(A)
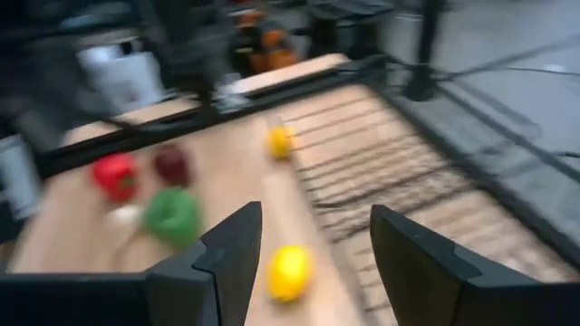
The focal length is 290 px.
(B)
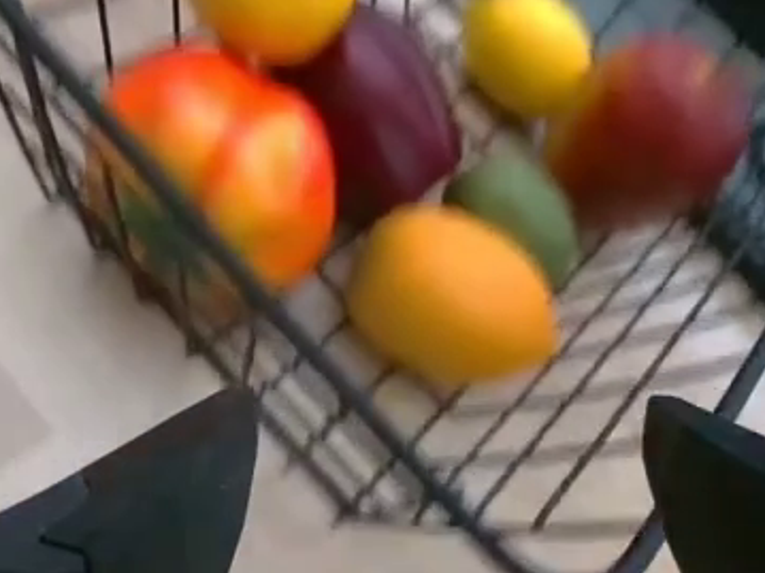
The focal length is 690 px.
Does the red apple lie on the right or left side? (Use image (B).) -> right
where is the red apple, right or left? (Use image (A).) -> left
